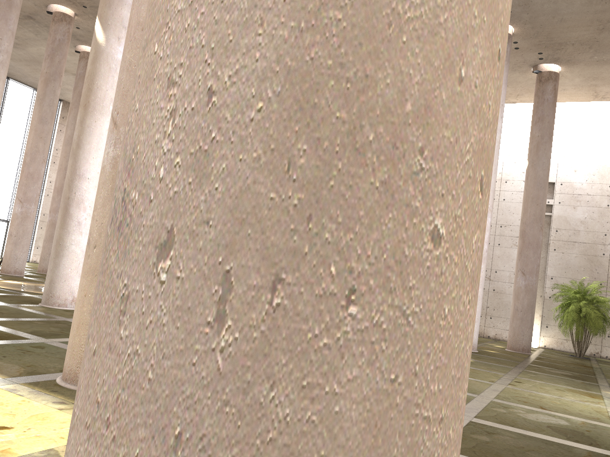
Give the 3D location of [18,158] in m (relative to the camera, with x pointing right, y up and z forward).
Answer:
(-17.05, 4.17, 31.47)

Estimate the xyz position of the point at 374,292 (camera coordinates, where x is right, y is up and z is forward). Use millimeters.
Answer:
(106, -98, 808)

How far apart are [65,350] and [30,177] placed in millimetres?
15009

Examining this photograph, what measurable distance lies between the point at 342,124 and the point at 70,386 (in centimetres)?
538

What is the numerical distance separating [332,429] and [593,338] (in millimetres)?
24822

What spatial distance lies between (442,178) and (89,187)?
12291 mm

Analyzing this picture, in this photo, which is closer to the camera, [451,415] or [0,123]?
[451,415]

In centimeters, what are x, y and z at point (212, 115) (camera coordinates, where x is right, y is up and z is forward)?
(-15, 18, 84)

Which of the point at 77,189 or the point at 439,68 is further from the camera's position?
the point at 77,189

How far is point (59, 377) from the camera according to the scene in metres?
5.56

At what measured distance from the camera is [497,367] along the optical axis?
1287cm

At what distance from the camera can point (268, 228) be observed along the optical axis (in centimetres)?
79

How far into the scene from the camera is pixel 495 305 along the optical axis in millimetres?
24000

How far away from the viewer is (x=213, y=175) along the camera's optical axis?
0.82m

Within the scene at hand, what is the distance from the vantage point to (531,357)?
17282 mm

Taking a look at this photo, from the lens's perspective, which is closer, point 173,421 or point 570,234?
point 173,421

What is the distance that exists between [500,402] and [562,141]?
62.5 ft

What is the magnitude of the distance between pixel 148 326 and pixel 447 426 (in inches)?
21.0

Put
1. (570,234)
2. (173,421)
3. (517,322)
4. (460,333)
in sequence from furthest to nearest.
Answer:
(570,234) → (517,322) → (460,333) → (173,421)

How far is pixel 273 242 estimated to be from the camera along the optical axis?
790 millimetres

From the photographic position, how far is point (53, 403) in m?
4.73

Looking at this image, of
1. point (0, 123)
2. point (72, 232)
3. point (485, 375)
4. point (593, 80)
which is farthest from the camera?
point (0, 123)

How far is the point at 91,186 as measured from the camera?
12048 millimetres
